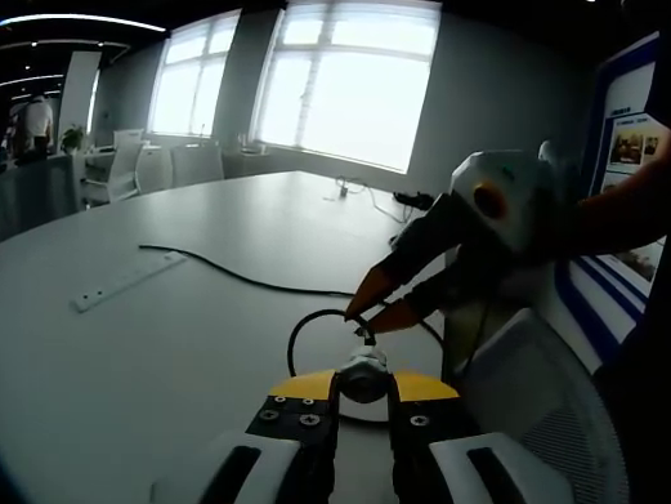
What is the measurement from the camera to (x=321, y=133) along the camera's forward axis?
2506mm

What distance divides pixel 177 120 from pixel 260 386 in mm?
4518

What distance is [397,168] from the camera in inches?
89.48

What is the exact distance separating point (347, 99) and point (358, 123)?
26.9 centimetres

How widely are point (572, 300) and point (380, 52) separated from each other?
2617 mm

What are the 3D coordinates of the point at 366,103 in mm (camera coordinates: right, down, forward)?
(256, -1354, 2215)

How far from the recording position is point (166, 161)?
10.421ft

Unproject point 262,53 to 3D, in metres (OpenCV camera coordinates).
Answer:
(-0.932, -2.314, 2.500)

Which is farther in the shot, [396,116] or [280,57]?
[280,57]

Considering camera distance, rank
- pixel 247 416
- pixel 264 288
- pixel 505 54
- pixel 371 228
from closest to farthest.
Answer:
1. pixel 247 416
2. pixel 264 288
3. pixel 371 228
4. pixel 505 54

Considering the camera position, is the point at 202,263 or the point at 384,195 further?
the point at 384,195

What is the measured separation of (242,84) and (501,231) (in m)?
3.496

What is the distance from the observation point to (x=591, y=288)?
1142mm

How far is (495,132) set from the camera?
1.731 meters

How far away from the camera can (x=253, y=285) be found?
53.3 centimetres

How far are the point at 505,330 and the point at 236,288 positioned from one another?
478 mm

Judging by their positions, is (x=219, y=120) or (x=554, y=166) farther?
(x=219, y=120)

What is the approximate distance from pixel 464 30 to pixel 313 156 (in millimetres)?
1874

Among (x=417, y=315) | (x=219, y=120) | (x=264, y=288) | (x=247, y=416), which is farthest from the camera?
(x=219, y=120)

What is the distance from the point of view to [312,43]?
7.337ft

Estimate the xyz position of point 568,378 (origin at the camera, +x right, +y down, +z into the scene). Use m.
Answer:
(0.247, 0.140, 0.188)

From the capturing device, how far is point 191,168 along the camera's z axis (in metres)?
1.667

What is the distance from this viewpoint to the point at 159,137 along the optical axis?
354.6 cm
